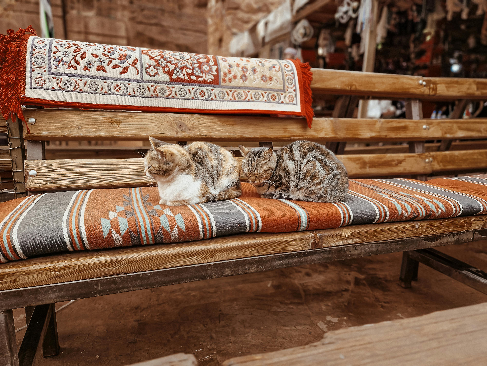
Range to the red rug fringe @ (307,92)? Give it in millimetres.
1328 millimeters
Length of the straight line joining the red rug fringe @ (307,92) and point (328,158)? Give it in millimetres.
386 millimeters
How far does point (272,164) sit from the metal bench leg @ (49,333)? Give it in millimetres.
909 millimeters
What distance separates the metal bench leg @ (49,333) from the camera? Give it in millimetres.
1060 millimeters
